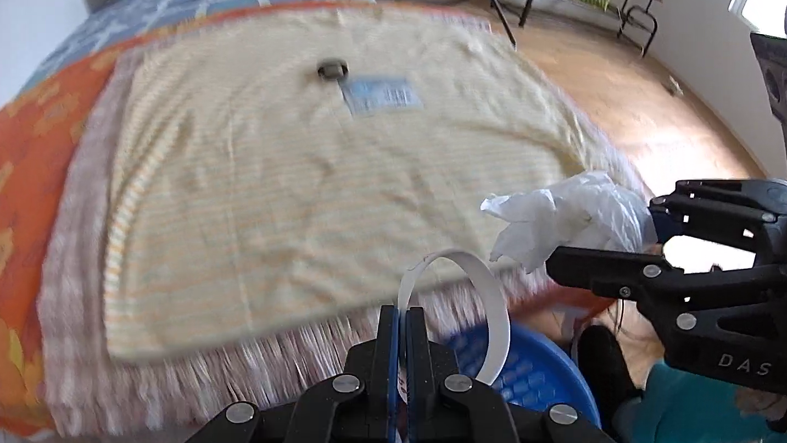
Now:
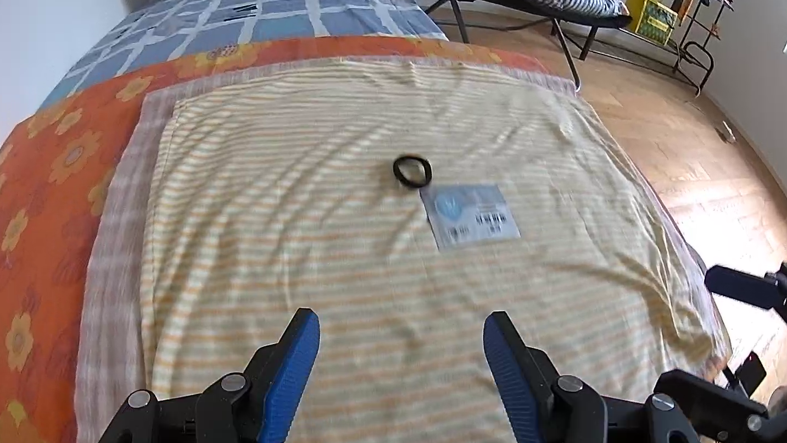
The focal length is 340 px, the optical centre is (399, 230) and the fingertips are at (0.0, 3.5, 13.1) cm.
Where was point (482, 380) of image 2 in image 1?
[391, 197]
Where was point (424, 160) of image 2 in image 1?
[341, 61]
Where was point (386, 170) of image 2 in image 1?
[312, 74]
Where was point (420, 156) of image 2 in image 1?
[339, 59]
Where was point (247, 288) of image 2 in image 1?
[200, 151]
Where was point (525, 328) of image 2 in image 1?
[430, 163]
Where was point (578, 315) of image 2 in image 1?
[482, 158]
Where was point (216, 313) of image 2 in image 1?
[173, 172]
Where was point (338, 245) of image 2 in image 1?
[272, 119]
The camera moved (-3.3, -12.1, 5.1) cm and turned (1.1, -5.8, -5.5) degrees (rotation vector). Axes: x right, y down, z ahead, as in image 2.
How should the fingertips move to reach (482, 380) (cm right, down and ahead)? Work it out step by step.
Match in image 1: (391, 197)
Lens distortion: too large to triangulate
Estimated depth: about 20.9 cm
Right of the camera: about 5.6 cm
Down from the camera: about 10.1 cm
From the fingertips = (right, down, depth) - fingertips = (5.6, 10.1, 20.9) - (0.0, 3.5, 13.1) = (5.6, 6.6, 7.8) cm
Between the fingers? no
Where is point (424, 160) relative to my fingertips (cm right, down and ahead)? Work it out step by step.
Match in image 1: (341, 61)
Lens distortion: too large to triangulate
Estimated depth: about 30.9 cm
Right of the camera = (x - centre x) * depth / focal length = (424 - 399) * 30.9 / 340 = 2.3 cm
Down from the camera = (y - centre y) * depth / focal length = (160 - 230) * 30.9 / 340 = -6.4 cm
From the fingertips = (right, down, depth) - fingertips = (2.3, -6.4, 30.9) - (0.0, 3.5, 13.1) = (2.3, -9.9, 17.8) cm
Between the fingers? no
